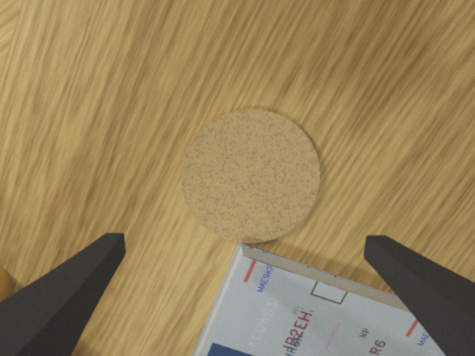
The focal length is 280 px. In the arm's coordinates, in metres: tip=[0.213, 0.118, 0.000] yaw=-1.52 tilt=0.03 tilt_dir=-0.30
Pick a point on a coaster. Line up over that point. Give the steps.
Coaster: at (250, 176)
Where the gripper would land: (233, 194)
Offset right in the picture ≈ 0.011 m
Offset up in the picture ≈ 0.011 m
Picture right, in the arm's axes = (cos(yaw), sin(yaw)) = (cos(-1.52), sin(-1.52)) = (0.051, -0.999)
Picture up, in the arm's axes = (-sin(yaw), cos(yaw)) = (0.999, 0.051)
Move = offset right · picture right + offset up · picture up = 0.011 · (0.051, -0.999) + 0.011 · (0.999, 0.051) = (0.012, -0.010) m
New position = tip + move = (0.213, 0.118) + (0.012, -0.010) = (0.225, 0.108) m
Length of the move = √(0.012² + (-0.010)²) = 0.016 m
Lined up before the move (within 0.02 m)? 0.016 < 0.02, so yes
